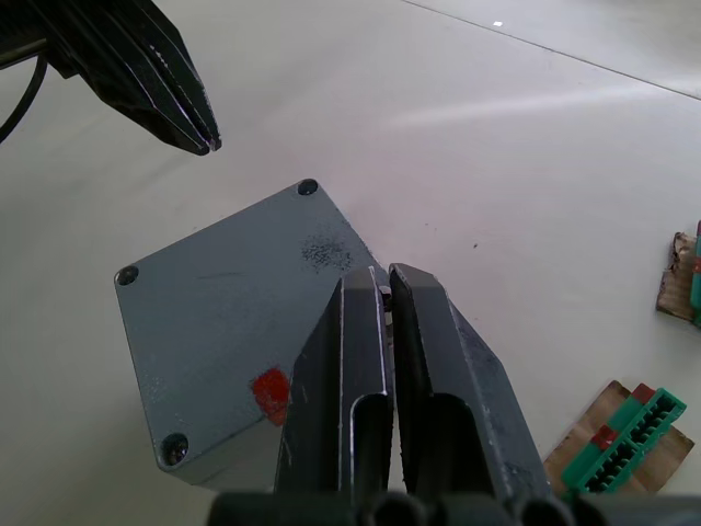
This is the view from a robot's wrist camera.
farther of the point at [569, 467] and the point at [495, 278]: point at [495, 278]
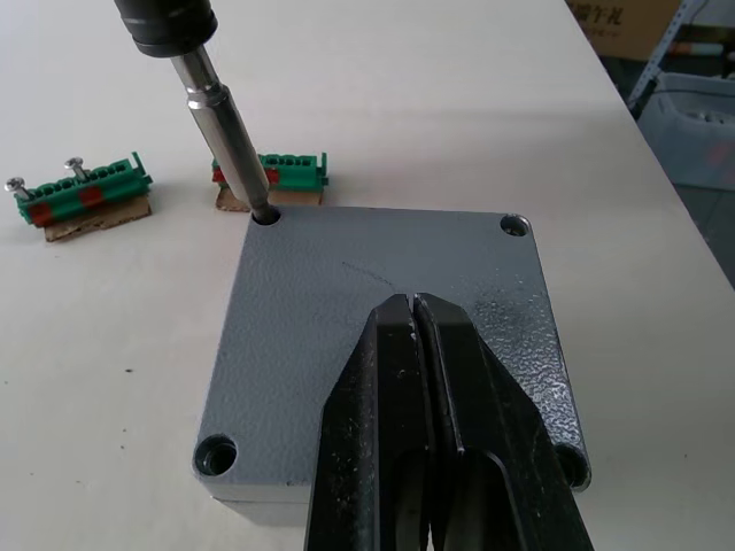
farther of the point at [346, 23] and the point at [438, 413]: point at [346, 23]
